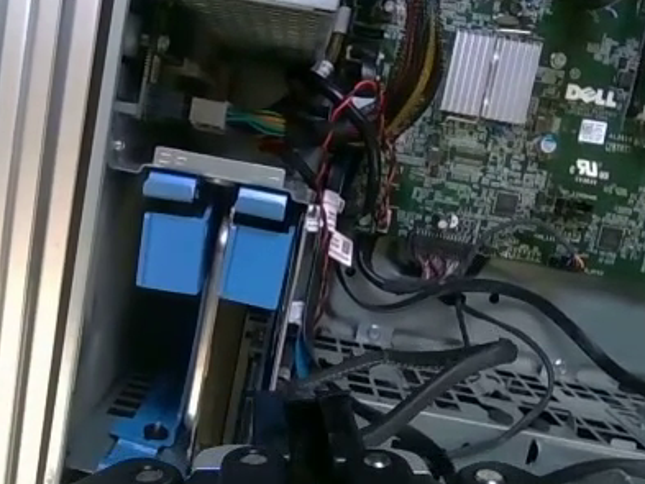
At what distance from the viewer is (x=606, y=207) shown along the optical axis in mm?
363

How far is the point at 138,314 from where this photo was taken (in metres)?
0.32

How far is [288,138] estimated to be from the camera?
29.5 centimetres

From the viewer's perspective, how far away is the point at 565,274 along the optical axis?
37.8 centimetres

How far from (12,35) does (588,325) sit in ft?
1.20

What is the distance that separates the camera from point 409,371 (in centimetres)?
33.6

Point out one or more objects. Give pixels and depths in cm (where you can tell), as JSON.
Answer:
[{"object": "disk", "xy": [202, 363], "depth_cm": 23.1}, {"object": "perforated grey cage", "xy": [463, 394]}]

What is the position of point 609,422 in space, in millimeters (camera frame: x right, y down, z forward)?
(134, 85, 324)

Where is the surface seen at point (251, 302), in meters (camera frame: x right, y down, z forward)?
(-0.024, 0.021, 0.220)

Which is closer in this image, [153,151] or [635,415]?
[153,151]

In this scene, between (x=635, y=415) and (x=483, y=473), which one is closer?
(x=483, y=473)

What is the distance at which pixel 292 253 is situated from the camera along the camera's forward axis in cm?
22.7

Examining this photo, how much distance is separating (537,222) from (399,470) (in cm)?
27.0

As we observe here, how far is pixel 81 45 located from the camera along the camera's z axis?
353 mm

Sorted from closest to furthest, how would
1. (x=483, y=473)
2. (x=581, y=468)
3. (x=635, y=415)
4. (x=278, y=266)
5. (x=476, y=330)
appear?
(x=483, y=473)
(x=278, y=266)
(x=581, y=468)
(x=635, y=415)
(x=476, y=330)

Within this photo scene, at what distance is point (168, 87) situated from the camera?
235 millimetres

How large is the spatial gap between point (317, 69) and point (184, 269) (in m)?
0.15

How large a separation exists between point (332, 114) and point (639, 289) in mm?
223
